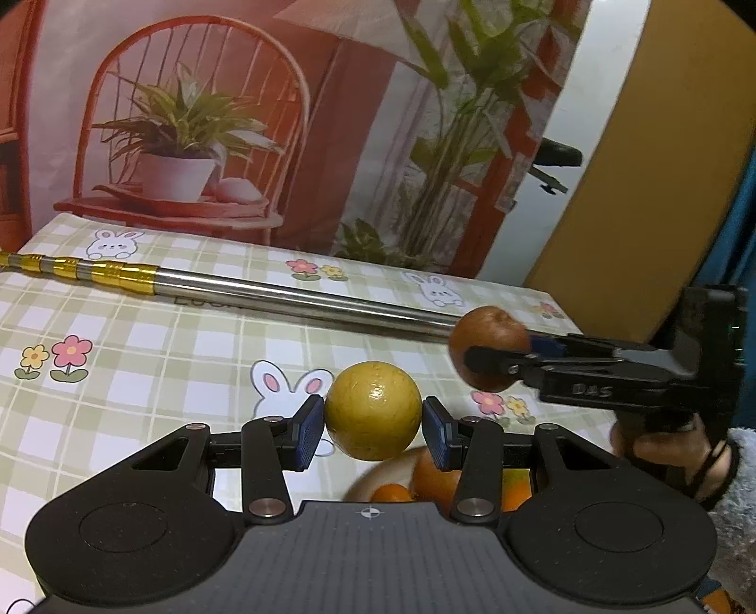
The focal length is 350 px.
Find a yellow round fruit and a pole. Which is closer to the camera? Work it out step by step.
Yellow round fruit: pixel (373, 410), depth ≈ 12.2 cm
Pole: pixel (282, 294), depth ≈ 33.4 cm
Comparison: 12.2 < 33.4
Closer: yellow round fruit
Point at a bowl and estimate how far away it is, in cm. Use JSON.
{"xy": [378, 478], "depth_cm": 21.3}
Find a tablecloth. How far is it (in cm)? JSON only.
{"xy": [142, 359], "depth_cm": 24.1}
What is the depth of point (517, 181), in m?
0.69
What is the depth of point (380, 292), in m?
0.45
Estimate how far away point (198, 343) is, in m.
0.28
